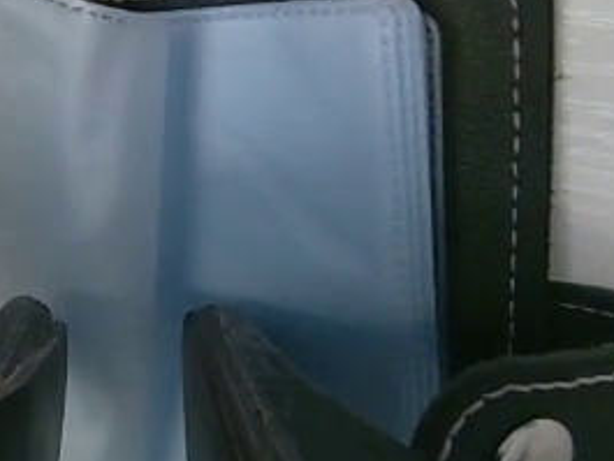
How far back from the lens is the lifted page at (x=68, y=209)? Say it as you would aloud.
Six inches.
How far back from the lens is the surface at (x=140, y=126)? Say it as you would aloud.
Six inches.
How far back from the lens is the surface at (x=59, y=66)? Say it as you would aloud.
Six inches.
